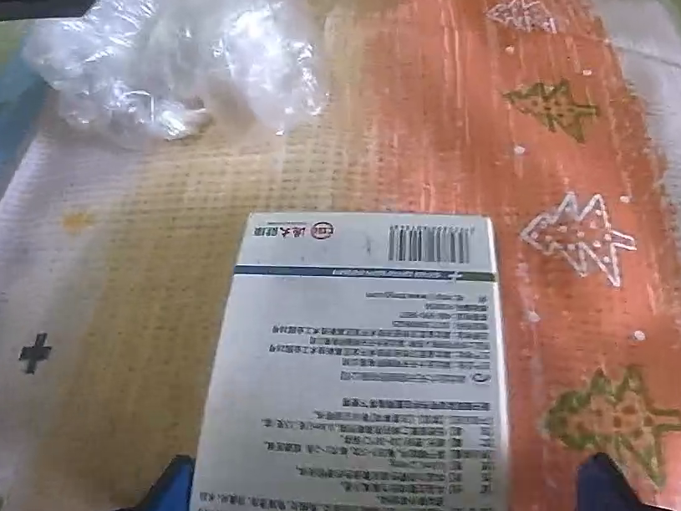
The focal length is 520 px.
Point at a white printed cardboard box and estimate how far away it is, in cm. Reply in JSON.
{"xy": [363, 399], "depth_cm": 10.9}
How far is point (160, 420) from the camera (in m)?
0.136
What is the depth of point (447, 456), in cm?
10.1
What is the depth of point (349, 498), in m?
0.098
